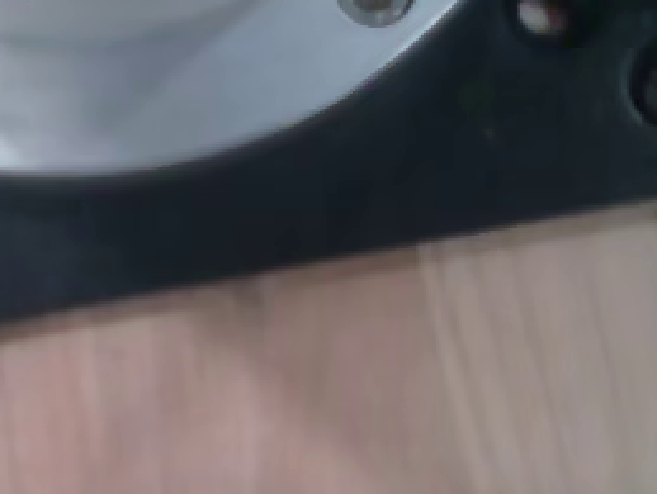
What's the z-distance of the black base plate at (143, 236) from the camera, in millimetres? 173 millimetres or so.
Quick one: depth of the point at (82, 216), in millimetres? It's 172 millimetres away.
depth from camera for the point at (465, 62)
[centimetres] Estimated at 17.9 centimetres.
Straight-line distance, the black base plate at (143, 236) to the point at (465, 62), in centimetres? 4.2 centimetres or so.
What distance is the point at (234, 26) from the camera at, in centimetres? It's 16.5 centimetres away.
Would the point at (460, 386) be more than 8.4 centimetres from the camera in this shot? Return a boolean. true
